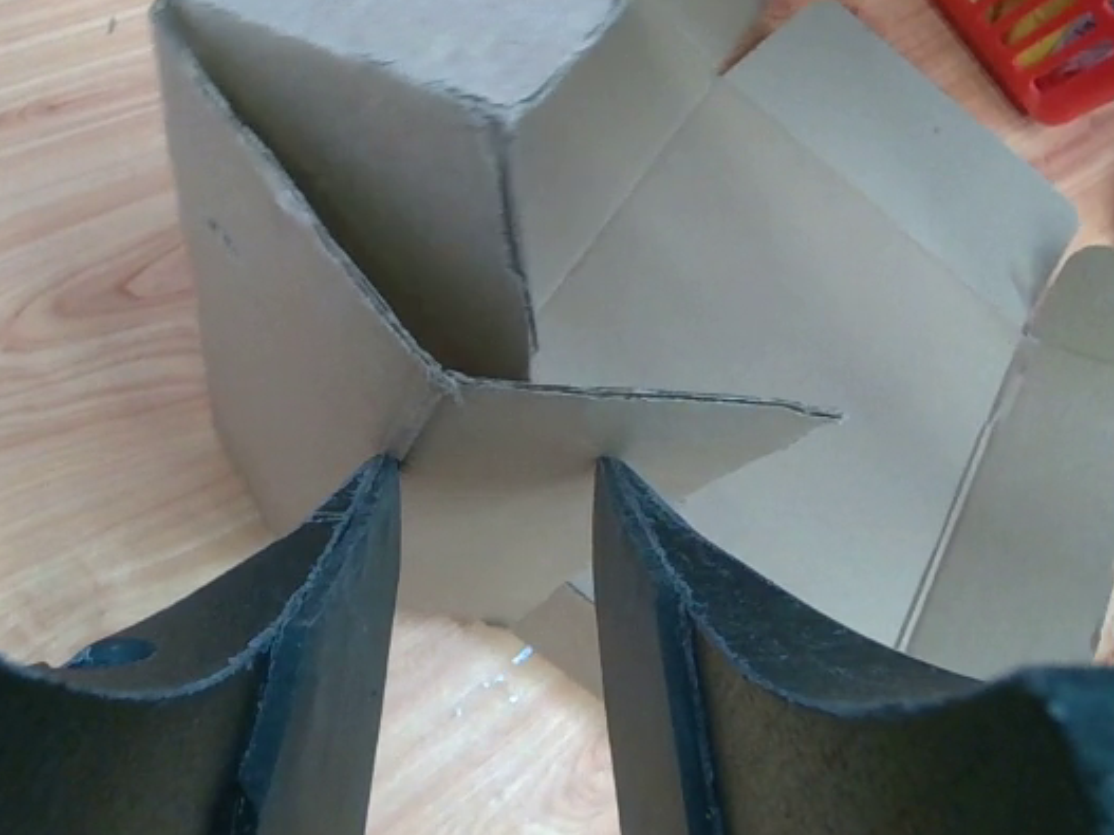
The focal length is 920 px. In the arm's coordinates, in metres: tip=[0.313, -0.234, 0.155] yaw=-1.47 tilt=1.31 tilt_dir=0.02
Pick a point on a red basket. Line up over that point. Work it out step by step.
Red basket: pixel (1087, 7)
Where the gripper would land: (493, 477)
Error right in the picture: about 0.301 m
Error up in the picture: about 0.268 m
Picture right, in the arm's axes = (cos(yaw), sin(yaw)) = (cos(-1.47), sin(-1.47)) = (0.101, -0.995)
Picture up, in the arm's axes = (-sin(yaw), cos(yaw)) = (0.995, 0.101)
Move = error right * picture right + error up * picture up = 0.301 * (0.101, -0.995) + 0.268 * (0.995, 0.101) = (0.297, -0.272) m
New position = tip + move = (0.313, -0.234) + (0.297, -0.272) = (0.610, -0.506) m
Distance to move = sqrt(0.297^2 + (-0.272)^2) = 0.403 m
Already lined up (within 0.02 m)? 0.403 >= 0.02, so no
